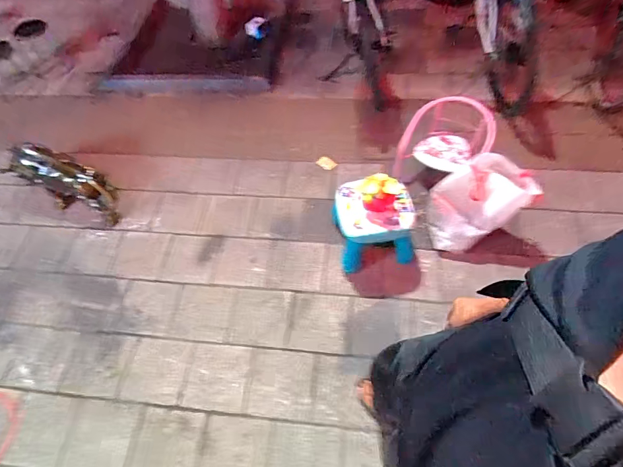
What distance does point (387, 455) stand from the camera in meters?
1.22

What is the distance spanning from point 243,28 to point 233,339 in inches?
76.91

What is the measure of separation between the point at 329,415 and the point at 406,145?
3.917 ft

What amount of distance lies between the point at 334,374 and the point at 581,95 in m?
1.79

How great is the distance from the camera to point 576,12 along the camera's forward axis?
1.81 metres

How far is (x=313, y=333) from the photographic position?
1488mm

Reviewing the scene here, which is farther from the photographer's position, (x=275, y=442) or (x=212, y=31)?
(x=212, y=31)

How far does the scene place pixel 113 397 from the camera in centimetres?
139.8

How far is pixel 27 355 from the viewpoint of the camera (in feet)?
4.89

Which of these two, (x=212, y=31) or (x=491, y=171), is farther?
(x=212, y=31)

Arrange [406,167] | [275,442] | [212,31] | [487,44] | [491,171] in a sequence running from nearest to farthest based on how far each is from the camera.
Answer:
1. [275,442]
2. [491,171]
3. [406,167]
4. [487,44]
5. [212,31]

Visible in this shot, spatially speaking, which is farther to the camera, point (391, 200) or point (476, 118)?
point (476, 118)

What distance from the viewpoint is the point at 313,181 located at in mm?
1955

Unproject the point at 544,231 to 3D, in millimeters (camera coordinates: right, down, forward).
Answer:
(936, -7, 1486)

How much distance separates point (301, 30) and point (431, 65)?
2.446 ft

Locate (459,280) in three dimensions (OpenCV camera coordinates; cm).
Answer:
(60.5, 19.4, 152.0)

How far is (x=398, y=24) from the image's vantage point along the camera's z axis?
1954 millimetres

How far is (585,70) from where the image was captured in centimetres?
181.7

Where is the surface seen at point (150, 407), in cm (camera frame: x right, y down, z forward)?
(-59.8, 64.5, 137.3)

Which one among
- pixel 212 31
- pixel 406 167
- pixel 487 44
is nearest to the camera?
pixel 406 167

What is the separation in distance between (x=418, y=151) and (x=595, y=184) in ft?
2.34

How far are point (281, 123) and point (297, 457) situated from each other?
1.66 m

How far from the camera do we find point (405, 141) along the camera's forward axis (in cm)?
172.4
